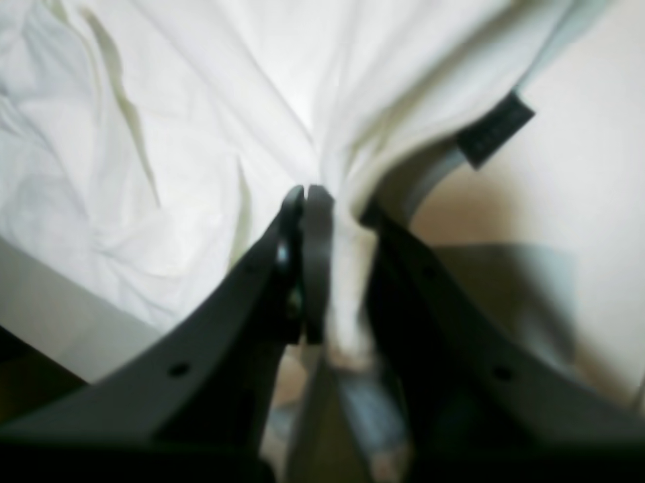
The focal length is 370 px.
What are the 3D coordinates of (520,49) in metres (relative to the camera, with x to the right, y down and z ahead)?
(0.049, -0.048, 0.089)

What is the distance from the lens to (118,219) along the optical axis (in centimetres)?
16.7

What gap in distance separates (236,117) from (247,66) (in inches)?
0.68

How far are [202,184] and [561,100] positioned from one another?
4.79 inches

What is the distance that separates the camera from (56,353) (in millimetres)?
236

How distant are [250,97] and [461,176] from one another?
7.6 centimetres

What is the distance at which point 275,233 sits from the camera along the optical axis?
0.319 feet

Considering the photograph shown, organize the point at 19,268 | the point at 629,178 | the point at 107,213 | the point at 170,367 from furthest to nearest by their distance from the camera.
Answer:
the point at 19,268 > the point at 107,213 > the point at 629,178 > the point at 170,367

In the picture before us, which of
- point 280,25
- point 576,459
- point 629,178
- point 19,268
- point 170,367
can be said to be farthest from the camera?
point 19,268

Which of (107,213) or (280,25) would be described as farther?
(107,213)

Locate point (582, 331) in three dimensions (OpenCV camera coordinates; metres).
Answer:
(0.072, 0.025, 0.099)

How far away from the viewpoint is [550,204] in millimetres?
98

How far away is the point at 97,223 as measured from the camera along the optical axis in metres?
0.169

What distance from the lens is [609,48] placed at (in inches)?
3.35

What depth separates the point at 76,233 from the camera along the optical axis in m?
0.187

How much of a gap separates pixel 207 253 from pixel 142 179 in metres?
0.045

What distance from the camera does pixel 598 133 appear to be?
89 mm

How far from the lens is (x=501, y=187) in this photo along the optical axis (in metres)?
0.102

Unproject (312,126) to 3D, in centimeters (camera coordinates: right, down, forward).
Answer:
(-0.3, -3.8, 12.3)

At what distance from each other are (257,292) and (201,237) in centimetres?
8.0

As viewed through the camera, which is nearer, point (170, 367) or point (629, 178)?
point (170, 367)

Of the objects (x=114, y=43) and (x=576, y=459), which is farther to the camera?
(x=114, y=43)

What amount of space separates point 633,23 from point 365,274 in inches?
3.41
